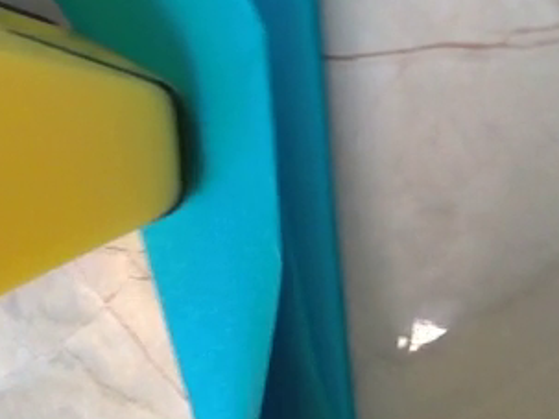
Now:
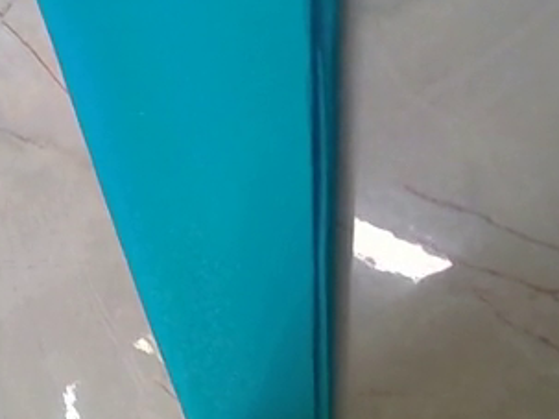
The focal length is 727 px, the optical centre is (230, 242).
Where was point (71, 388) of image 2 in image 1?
out of view
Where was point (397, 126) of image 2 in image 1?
out of view
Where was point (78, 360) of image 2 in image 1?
out of view
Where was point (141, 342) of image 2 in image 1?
out of view
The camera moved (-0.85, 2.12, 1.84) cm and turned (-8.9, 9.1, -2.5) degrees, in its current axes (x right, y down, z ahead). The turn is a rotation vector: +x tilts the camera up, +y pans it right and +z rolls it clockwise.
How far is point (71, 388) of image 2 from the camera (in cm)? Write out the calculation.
Match in image 1: out of view, so can't triangulate
Estimated depth ≈ 11.7 cm
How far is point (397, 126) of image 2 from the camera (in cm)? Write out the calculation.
Match in image 1: out of view, so can't triangulate
Estimated depth ≈ 6.6 cm
